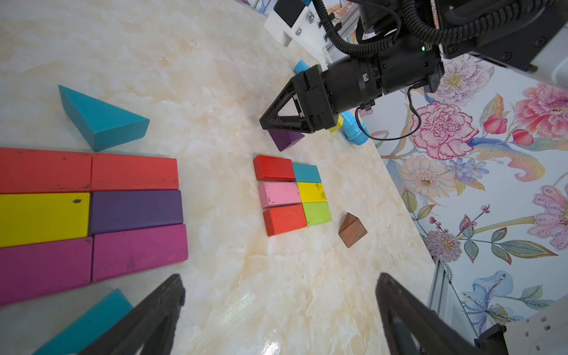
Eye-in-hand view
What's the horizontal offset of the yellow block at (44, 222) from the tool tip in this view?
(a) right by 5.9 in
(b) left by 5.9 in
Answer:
b
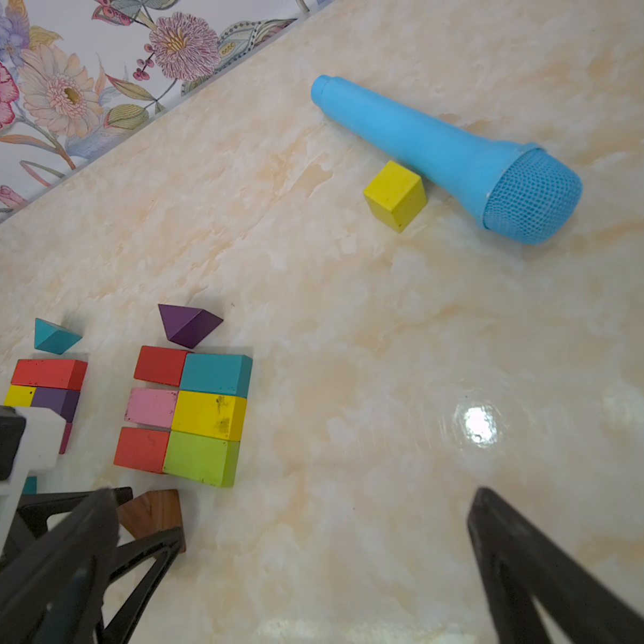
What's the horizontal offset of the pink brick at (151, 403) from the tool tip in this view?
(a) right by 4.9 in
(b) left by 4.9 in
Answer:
b
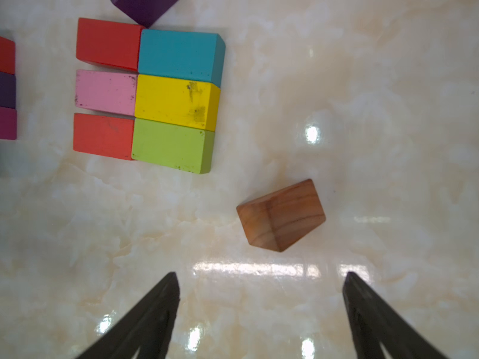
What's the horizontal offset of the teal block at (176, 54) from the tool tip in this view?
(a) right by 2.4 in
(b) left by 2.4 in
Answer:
b
